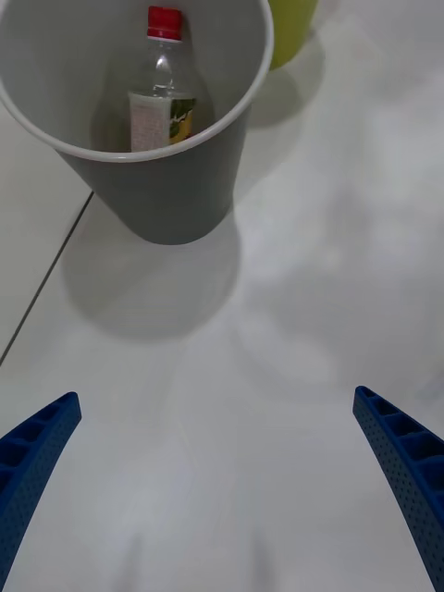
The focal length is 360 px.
Work out which of the surface at (79,141) and the surface at (394,285) is closer to the camera.
the surface at (79,141)

Where along the depth axis is the bottle near (160,105), counting from the camera?
13.5 in

Estimate depth: the gray bin near (177,203).
13.2 in

how far away is the surface at (190,547) from the camera in this shot
15.5 in

Estimate the camera's range to the surface at (364,228).
18.5 in

